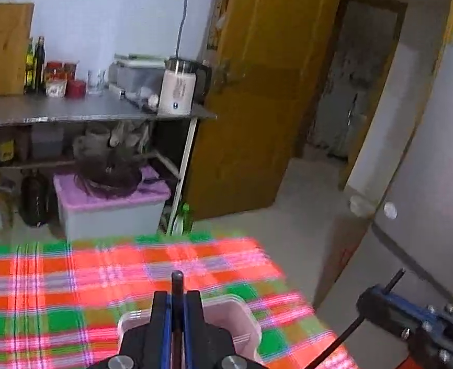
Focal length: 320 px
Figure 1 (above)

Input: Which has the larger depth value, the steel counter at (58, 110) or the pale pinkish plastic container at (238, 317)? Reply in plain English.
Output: That's the steel counter.
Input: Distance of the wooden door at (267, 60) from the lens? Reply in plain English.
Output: 5.4 feet, roughly.
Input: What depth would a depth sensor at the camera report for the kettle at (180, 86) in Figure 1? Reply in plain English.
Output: 4.3 feet.
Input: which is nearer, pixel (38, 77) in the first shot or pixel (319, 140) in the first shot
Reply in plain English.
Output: Closer: pixel (38, 77) in the first shot
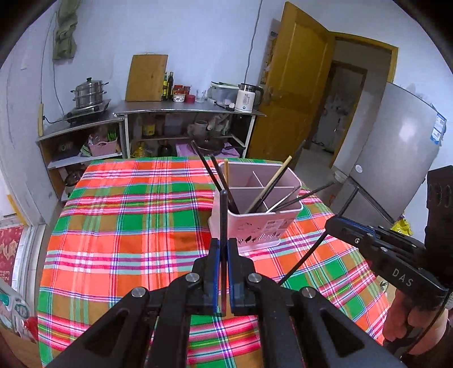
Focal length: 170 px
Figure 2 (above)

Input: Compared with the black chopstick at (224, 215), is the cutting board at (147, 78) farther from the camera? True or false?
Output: True.
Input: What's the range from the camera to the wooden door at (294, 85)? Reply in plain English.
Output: The depth is 4.4 feet.
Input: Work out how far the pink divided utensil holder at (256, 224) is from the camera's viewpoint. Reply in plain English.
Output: The pink divided utensil holder at (256, 224) sits about 0.9 feet away.
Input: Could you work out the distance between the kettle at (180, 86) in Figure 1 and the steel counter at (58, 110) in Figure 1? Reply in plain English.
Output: My estimate is 1.7 feet.
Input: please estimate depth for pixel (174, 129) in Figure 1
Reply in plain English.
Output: 5.5 feet from the camera.
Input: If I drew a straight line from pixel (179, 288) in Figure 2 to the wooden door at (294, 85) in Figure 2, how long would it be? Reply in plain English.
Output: I get 6.1 feet.
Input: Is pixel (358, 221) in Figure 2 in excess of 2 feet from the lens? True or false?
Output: True.
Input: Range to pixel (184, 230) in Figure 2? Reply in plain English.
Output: Maybe 1.1 feet.
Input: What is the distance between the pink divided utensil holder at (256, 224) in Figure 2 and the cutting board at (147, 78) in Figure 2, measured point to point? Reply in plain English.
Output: They're about 4.9 feet apart.
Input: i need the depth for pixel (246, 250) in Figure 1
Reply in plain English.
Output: I'd estimate 2.3 feet.
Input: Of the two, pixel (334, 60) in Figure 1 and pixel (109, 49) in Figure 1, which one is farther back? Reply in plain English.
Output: pixel (334, 60) in Figure 1
